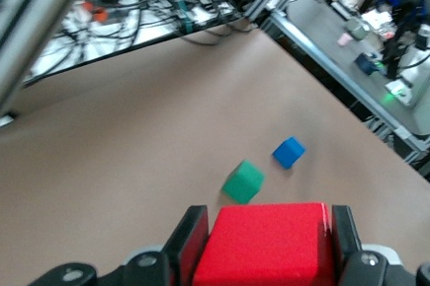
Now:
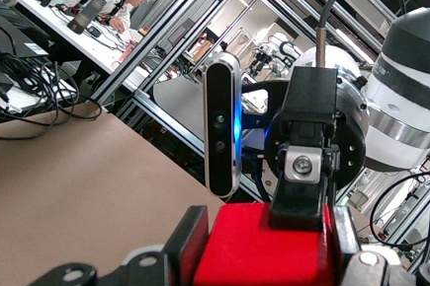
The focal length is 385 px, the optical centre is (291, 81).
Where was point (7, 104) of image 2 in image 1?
[195, 18]
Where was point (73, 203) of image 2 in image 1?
[244, 94]
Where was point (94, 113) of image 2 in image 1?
[247, 28]
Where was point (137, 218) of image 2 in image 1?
[286, 111]
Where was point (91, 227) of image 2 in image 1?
[257, 111]
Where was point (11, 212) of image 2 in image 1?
[212, 94]
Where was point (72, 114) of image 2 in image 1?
[234, 28]
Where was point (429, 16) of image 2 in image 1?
moved
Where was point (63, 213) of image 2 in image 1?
[240, 99]
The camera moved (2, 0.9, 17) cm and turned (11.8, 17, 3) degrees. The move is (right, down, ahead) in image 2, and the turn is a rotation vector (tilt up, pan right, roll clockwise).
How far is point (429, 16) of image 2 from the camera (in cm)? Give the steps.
Match in image 1: it moved, so can't triangulate
Depth by eye ≈ 37.8 cm
